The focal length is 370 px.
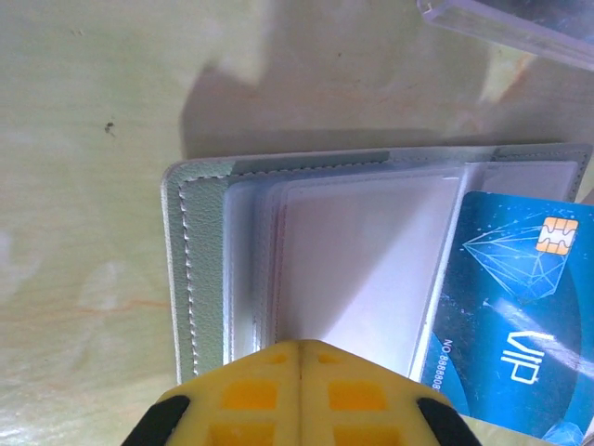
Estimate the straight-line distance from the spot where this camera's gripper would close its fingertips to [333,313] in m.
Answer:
0.01

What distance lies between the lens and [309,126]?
86 millimetres

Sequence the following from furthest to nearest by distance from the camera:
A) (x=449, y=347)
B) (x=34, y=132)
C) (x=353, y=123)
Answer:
(x=449, y=347), (x=353, y=123), (x=34, y=132)

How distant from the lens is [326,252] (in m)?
0.09

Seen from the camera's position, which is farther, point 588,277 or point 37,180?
point 588,277

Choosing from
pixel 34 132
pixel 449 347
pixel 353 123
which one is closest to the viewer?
pixel 34 132

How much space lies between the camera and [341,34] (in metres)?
0.08

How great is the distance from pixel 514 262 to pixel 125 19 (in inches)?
4.44

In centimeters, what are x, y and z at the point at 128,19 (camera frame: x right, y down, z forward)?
(-2.9, -3.5, 6.2)

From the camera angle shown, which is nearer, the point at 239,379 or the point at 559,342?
the point at 239,379

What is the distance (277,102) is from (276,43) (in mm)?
12

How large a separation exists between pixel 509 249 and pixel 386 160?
0.04 meters

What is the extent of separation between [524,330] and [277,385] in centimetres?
8.0

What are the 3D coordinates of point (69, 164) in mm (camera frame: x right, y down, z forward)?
(-41, -11, 66)

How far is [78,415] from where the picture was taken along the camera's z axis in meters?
0.09

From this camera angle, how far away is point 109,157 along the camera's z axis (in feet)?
0.23

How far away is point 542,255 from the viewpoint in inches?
3.99

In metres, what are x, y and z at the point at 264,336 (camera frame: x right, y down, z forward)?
(-0.008, 0.028, 0.088)

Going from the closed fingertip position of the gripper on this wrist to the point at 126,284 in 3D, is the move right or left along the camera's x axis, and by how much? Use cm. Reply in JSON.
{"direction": "left", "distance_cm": 3.8}

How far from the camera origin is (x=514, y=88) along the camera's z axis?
11.5 centimetres

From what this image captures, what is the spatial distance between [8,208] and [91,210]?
13 millimetres

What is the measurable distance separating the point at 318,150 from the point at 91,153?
4.9 cm

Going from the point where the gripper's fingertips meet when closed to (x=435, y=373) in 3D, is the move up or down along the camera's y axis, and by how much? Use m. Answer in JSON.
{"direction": "down", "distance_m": 0.023}

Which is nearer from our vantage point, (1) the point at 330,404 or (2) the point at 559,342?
(1) the point at 330,404

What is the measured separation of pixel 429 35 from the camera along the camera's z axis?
3.64 inches

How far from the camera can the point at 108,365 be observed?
0.08m

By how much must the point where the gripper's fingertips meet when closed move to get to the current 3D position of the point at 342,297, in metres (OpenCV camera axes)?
(0.011, -0.010, 0.003)
